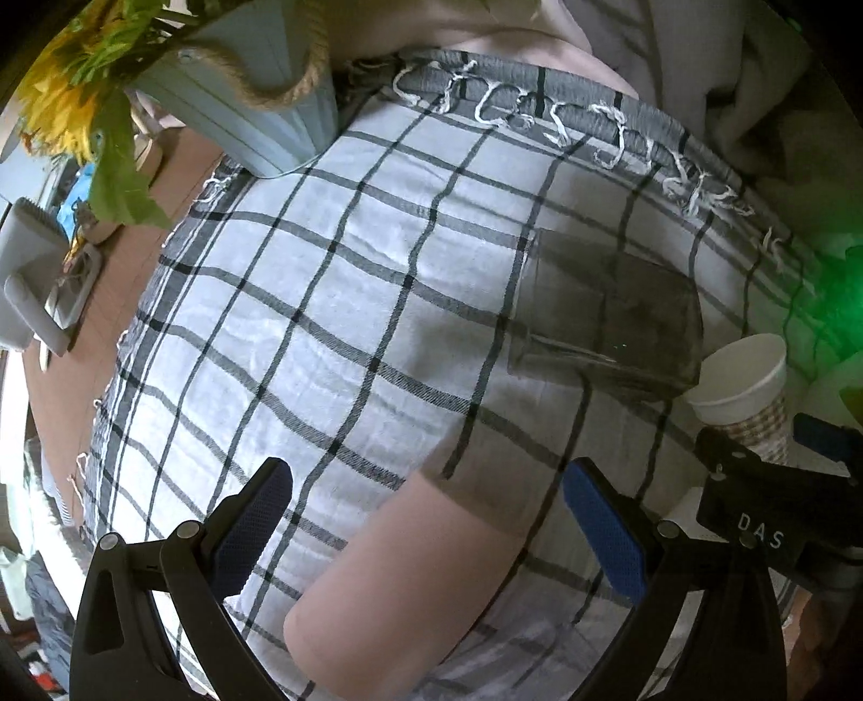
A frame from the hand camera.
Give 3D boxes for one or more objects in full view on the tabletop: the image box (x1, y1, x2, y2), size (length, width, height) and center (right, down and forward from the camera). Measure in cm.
- transparent gray plastic container: [508, 230, 703, 402], [9.6, 6.0, 5.2], [8.7, -1.3, 15.1] cm

